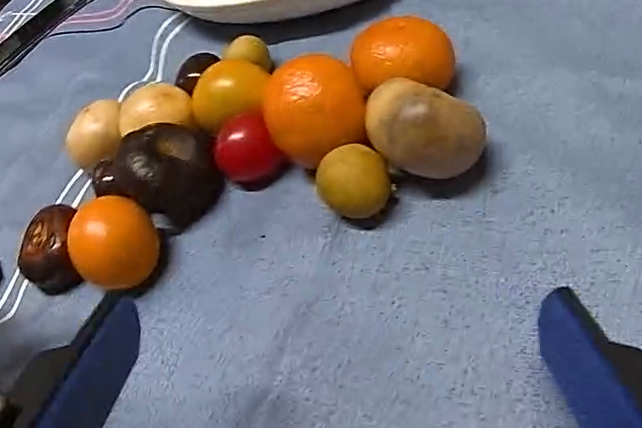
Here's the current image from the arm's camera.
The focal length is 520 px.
Q: Gust hitting the phone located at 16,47 on its centre-facing side: would it move right or left in the photo?
A: left
Q: Suppose the small orange located at 314,100 and the phone traded spots. Would the small orange located at 314,100 then be farther from the camera than the phone?
A: yes
Q: After a horizontal flip of the picture, would the phone sit further to the left or right than the small orange located at 314,100?
A: right
Q: In OpenGL-style texture coordinates with v = 0 at the bottom of the image, which has the smaller v, the small yellow fruit located at 351,174 or the phone?
A: the small yellow fruit
